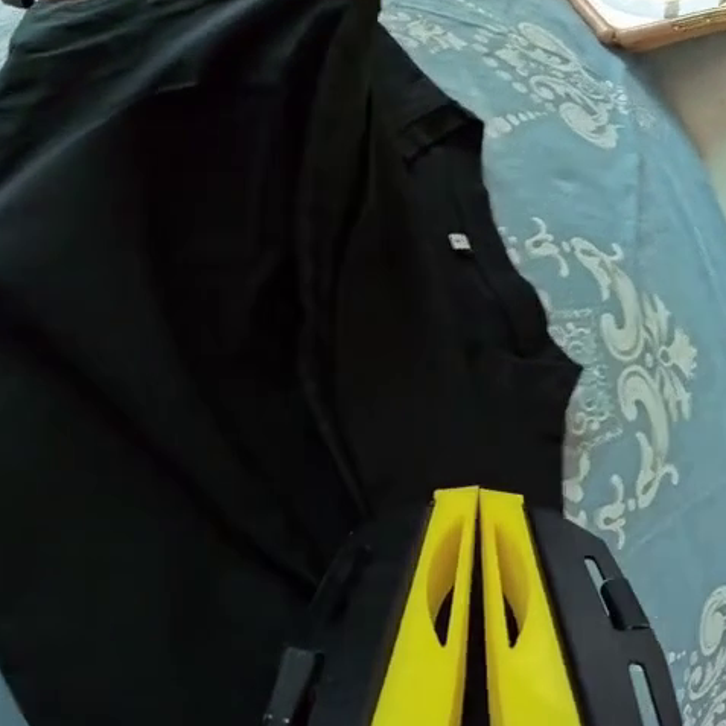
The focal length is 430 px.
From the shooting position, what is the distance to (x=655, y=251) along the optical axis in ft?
1.697

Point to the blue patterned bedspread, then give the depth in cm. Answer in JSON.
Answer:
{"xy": [656, 373], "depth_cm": 43.8}

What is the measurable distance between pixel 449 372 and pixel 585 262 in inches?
10.17

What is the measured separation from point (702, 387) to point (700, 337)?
0.270ft

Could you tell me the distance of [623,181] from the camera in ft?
1.781

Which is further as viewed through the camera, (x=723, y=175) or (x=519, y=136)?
(x=723, y=175)

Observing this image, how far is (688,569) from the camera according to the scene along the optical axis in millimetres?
367

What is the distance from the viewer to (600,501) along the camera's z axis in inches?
13.83

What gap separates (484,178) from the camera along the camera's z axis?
433 mm

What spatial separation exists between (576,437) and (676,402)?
0.657 feet

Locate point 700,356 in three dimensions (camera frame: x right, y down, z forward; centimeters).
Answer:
(46.3, -4.3, 48.9)

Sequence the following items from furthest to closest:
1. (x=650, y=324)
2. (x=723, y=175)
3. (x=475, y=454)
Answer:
(x=723, y=175) > (x=650, y=324) > (x=475, y=454)

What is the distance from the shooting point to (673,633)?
1.078 ft

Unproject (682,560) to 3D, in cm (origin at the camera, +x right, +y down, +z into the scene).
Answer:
(37.3, 21.3, 36.6)

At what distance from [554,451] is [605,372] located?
0.463 feet

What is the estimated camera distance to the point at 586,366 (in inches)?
15.74

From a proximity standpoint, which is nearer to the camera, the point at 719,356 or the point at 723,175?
the point at 719,356

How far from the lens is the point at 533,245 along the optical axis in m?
0.425
